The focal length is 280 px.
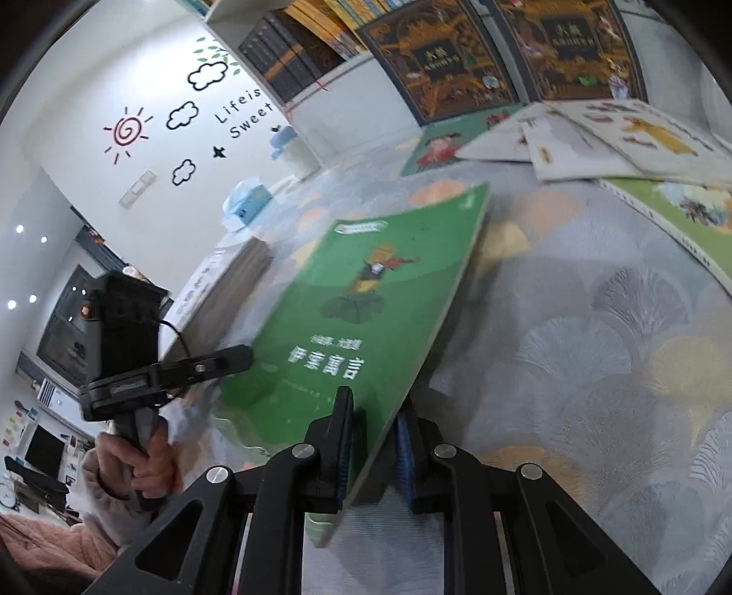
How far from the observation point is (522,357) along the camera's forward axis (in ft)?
0.371

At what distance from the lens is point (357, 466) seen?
114 millimetres

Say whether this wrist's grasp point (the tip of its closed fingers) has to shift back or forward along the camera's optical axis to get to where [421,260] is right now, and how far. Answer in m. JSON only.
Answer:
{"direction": "forward", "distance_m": 0.046}

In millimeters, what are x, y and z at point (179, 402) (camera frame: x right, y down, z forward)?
(-226, 94, 272)

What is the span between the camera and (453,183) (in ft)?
0.741

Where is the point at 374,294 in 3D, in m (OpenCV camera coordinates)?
(0.004, -0.019, 0.180)

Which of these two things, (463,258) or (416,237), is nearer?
(463,258)

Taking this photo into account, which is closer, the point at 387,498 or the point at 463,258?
the point at 387,498

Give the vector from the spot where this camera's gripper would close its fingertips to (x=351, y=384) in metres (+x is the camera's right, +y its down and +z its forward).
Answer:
(-0.010, -0.005, 0.016)

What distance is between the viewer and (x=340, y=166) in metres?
0.492

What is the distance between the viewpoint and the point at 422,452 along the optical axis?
0.253 ft

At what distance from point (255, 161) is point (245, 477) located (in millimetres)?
1969

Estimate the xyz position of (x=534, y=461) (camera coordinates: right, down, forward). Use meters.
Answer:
(0.064, 0.053, 0.085)

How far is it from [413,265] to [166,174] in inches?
68.97

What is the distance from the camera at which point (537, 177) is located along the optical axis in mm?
156

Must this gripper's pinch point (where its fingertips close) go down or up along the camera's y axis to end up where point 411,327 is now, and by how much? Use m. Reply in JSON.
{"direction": "up", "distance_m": 0.034}

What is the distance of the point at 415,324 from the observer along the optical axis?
14.7 cm

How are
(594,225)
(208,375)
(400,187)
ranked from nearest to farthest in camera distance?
(594,225) → (208,375) → (400,187)

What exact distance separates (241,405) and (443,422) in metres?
0.157

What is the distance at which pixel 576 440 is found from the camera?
0.079 m

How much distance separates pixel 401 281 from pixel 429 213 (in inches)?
2.82

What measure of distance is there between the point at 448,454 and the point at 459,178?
238 millimetres

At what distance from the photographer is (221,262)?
349 millimetres

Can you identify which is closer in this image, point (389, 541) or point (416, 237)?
point (389, 541)

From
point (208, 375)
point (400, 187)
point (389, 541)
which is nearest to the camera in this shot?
point (389, 541)

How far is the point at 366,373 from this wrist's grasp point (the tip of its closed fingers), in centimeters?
1.8

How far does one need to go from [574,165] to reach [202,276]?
1.548 feet
